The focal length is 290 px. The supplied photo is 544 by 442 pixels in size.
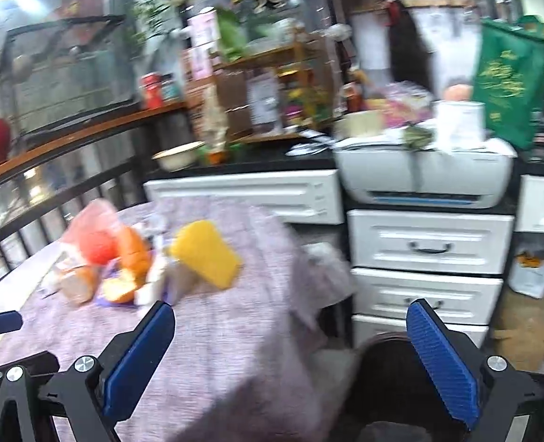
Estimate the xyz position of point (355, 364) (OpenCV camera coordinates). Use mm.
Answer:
(120, 212, 376)

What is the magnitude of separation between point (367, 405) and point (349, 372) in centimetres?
21.3

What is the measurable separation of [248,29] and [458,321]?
125.4 centimetres

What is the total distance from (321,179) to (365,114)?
20.3 cm

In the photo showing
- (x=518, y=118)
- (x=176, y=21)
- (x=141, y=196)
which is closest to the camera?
(x=518, y=118)

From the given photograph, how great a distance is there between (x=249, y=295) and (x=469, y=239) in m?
0.58

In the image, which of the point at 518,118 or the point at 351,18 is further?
the point at 351,18

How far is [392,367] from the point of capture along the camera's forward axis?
424 mm

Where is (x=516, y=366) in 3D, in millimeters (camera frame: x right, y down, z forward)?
(748, 453, 565)

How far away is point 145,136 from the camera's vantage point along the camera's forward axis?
1490 mm

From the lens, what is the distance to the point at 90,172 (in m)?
1.43

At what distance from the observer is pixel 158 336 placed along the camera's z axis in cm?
9.6

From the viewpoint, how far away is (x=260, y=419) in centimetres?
24.2

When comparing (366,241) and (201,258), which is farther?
(366,241)

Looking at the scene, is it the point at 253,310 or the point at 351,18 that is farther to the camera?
the point at 351,18

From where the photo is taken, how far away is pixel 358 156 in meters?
0.62

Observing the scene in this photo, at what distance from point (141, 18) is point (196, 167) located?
3.329ft

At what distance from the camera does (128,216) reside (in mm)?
739

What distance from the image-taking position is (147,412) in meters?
0.19

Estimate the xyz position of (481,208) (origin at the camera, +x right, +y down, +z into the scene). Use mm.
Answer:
(489, -32, 549)

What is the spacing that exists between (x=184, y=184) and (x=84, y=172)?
903 mm

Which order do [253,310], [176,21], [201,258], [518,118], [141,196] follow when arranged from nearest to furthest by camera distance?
1. [253,310]
2. [201,258]
3. [518,118]
4. [176,21]
5. [141,196]

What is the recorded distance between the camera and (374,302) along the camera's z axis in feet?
2.61
